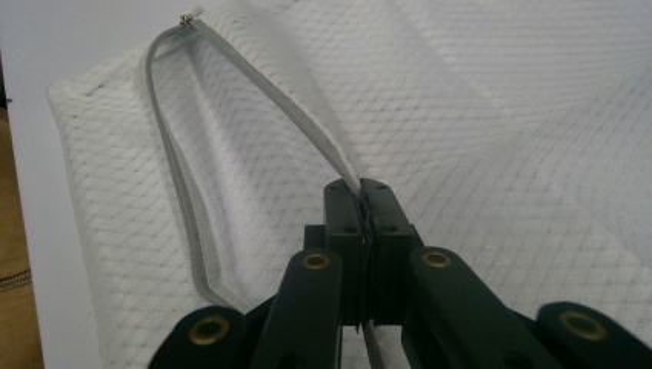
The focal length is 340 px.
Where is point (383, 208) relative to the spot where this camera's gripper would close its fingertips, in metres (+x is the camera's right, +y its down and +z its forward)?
(0.006, 0.000, -0.025)

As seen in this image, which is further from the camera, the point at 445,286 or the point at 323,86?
the point at 323,86

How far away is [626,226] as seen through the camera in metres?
0.133

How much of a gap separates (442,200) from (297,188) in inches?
2.48

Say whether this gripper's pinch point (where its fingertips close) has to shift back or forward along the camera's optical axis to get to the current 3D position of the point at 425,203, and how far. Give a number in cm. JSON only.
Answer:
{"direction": "forward", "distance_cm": 3.3}

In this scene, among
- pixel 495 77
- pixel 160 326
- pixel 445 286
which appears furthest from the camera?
pixel 495 77

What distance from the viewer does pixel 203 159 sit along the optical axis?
0.516 feet

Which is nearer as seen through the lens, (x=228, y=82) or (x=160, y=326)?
(x=160, y=326)

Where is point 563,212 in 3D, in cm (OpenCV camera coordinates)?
(9.9, 1.2, 13.8)

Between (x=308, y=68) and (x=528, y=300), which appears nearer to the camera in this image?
(x=528, y=300)

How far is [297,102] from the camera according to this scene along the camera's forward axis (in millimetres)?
156

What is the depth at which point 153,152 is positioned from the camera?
162 mm

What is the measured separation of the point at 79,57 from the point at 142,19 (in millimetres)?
41

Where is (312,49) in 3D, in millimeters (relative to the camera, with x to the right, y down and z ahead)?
(-7, -73, 180)

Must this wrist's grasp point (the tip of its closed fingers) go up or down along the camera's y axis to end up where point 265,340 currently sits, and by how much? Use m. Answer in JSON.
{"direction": "down", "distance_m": 0.017}

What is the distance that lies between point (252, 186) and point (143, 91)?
9.0cm

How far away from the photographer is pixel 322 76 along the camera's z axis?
17.5 cm

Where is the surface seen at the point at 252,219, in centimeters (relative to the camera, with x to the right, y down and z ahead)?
(-2.9, 1.4, 13.3)

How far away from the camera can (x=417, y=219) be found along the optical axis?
140 millimetres

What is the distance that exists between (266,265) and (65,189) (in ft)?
0.363

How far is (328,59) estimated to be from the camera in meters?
0.177

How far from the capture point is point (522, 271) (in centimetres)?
13.1

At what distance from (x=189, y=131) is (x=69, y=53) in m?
0.093

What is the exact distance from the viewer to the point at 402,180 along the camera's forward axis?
5.94 inches

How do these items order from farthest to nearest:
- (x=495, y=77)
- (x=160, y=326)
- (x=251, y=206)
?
(x=495, y=77) → (x=251, y=206) → (x=160, y=326)

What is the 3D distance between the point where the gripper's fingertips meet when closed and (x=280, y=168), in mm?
39
